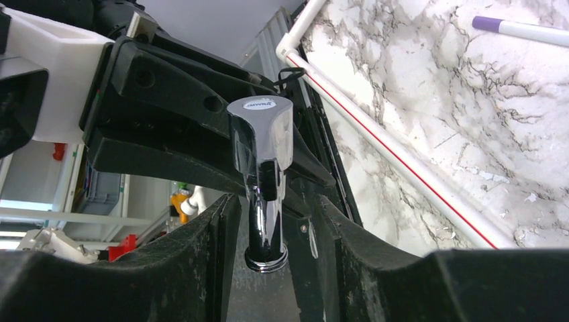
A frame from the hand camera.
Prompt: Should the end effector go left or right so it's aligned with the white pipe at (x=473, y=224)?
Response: right

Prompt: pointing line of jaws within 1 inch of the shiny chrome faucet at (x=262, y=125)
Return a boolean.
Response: false

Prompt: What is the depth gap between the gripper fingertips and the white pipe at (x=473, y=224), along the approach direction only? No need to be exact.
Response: 5 centimetres

